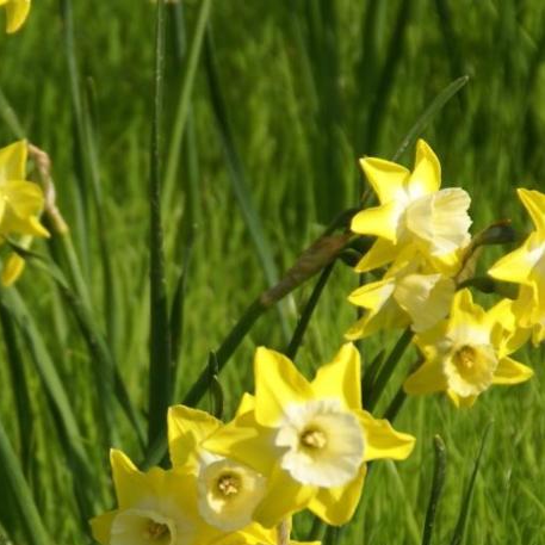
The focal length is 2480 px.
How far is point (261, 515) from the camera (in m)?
0.880
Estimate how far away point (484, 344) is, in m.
0.976
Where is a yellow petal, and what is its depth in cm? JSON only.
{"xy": [277, 385], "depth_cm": 89.7}
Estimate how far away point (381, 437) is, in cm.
90.3
